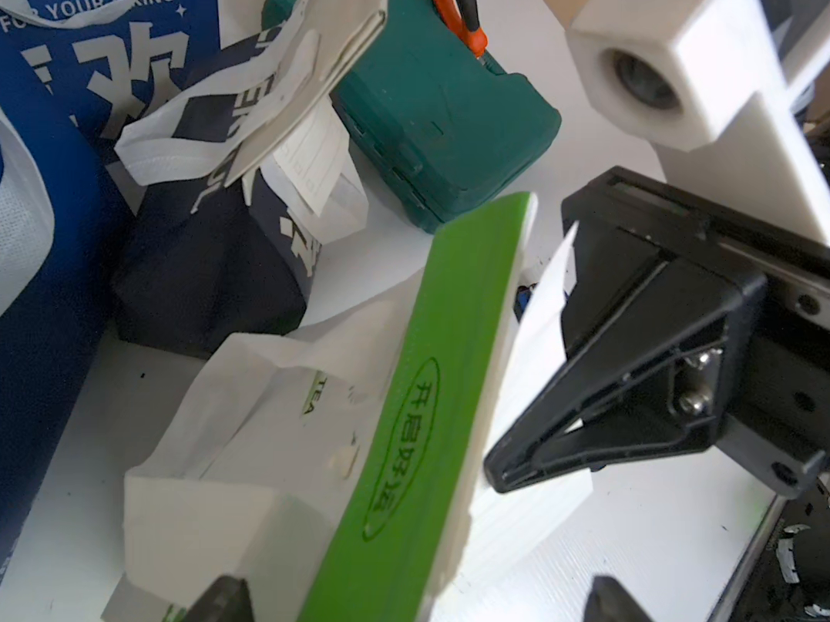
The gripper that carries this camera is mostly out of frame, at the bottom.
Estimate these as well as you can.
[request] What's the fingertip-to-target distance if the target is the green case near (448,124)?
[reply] 399 mm
